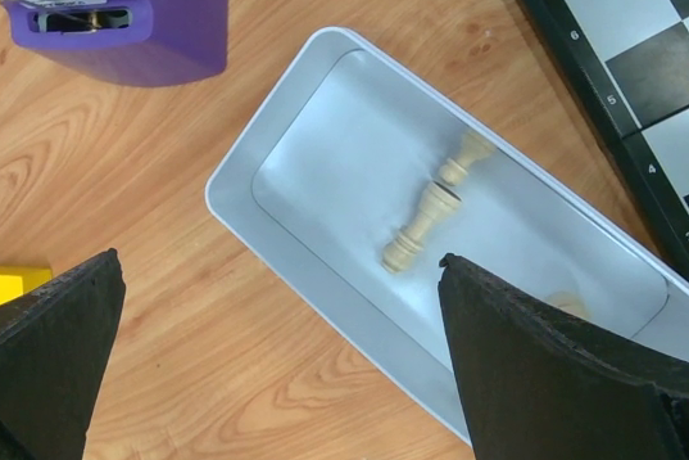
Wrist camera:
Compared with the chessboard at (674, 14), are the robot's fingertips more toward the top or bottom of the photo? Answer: bottom
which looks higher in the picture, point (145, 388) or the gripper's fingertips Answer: the gripper's fingertips
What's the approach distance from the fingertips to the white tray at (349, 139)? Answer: around 12.3 cm
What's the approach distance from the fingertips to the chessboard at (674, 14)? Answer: around 11.9 cm
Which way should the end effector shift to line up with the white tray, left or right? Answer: right
